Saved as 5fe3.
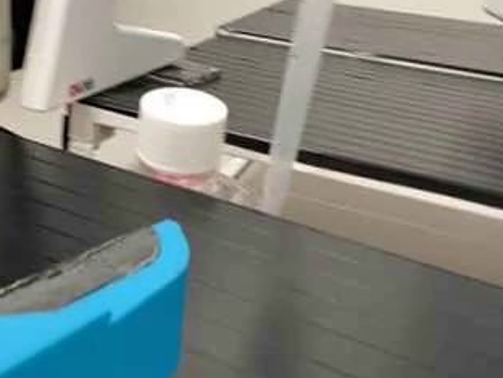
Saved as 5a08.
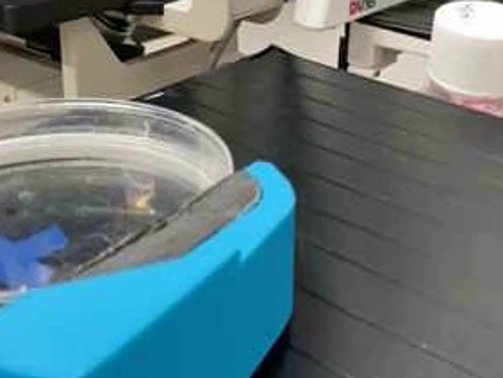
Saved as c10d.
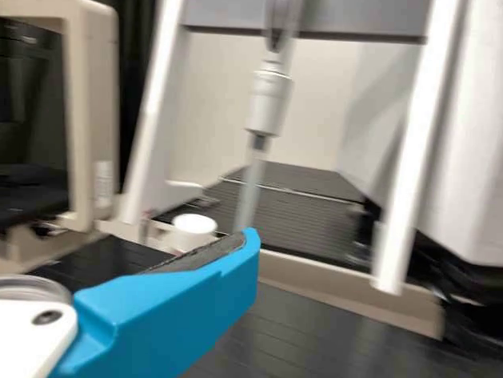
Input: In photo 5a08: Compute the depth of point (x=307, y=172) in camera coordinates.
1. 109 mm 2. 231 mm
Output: 2. 231 mm
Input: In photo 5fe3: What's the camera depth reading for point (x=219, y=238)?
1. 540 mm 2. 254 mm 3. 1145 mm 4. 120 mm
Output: 2. 254 mm
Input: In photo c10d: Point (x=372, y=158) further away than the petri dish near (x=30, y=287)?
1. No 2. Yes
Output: 2. Yes
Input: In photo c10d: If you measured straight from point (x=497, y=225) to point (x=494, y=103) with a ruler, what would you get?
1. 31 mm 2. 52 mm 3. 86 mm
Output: 3. 86 mm
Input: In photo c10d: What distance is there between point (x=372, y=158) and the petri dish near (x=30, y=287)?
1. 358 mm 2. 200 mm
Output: 1. 358 mm
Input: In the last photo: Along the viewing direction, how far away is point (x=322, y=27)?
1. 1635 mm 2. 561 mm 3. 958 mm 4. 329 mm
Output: 4. 329 mm
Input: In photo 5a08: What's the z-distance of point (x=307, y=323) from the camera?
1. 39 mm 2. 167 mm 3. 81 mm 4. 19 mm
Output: 2. 167 mm
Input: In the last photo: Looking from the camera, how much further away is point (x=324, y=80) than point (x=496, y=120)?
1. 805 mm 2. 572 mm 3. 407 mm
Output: 1. 805 mm
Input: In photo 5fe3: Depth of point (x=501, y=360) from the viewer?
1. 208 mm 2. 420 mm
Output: 1. 208 mm
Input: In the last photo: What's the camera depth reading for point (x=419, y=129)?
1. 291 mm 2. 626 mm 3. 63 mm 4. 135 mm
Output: 1. 291 mm
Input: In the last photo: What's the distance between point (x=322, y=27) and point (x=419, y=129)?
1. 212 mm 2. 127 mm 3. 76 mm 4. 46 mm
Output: 2. 127 mm
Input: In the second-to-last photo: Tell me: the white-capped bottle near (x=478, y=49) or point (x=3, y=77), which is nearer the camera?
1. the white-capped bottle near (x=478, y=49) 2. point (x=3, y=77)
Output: 1. the white-capped bottle near (x=478, y=49)
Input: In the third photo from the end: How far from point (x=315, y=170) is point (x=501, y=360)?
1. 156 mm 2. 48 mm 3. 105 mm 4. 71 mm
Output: 1. 156 mm
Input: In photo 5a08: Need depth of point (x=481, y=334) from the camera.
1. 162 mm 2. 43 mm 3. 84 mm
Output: 1. 162 mm
